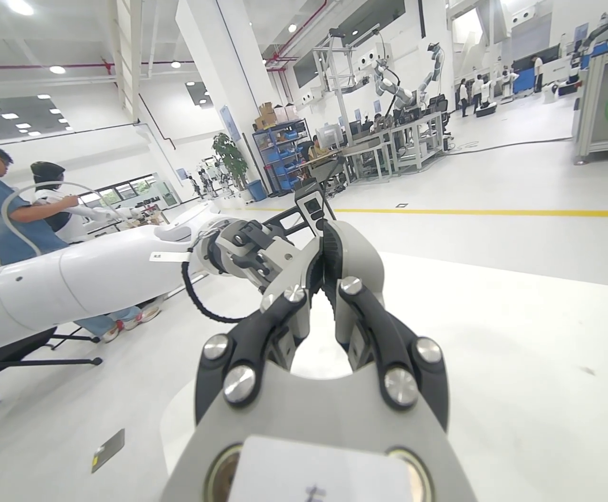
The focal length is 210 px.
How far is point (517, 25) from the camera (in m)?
4.487
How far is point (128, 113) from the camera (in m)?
5.642
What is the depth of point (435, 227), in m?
1.997
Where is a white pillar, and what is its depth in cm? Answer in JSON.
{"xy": [218, 35], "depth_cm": 406.4}
